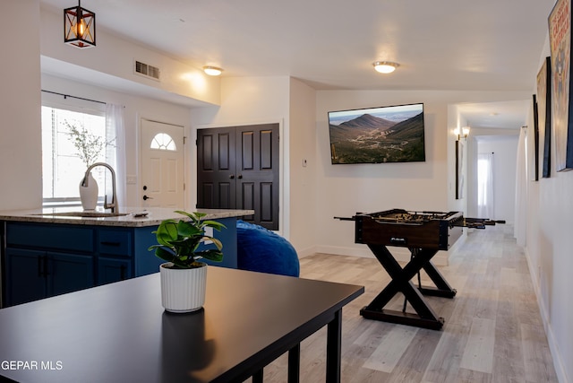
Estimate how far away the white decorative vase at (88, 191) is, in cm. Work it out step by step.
Edges: (90, 171), (90, 210)
Physical span ≈ 28.5 cm
Span in pixels = 210 - 171 = 39 px
Focal length ≈ 420 px
Distance = focal length · physical span / span in pixels = 420 · 28.5 / 39 = 306.9 cm
